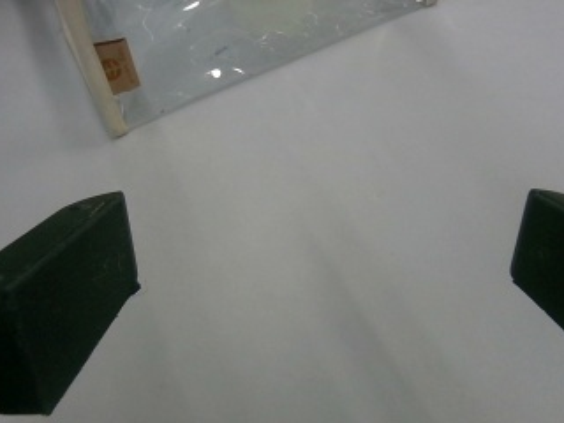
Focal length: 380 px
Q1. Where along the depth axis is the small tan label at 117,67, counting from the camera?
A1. Around 0.22m.

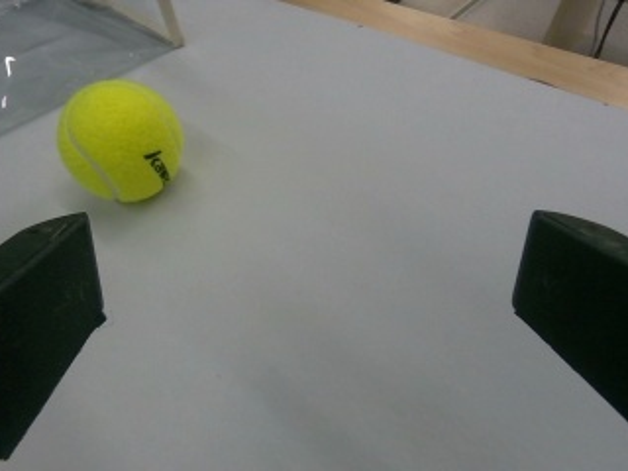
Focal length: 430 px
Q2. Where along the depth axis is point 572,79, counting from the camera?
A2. Around 0.40m.

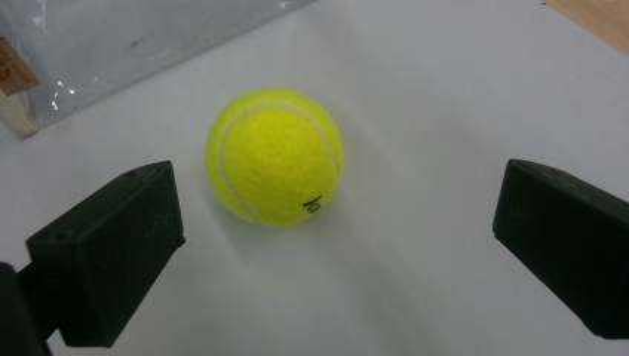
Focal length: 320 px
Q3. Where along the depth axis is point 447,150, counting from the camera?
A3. Around 0.20m.

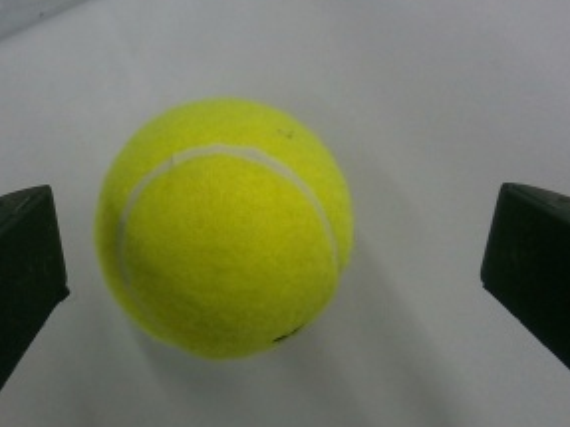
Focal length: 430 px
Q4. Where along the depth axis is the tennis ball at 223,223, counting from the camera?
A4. Around 0.09m.

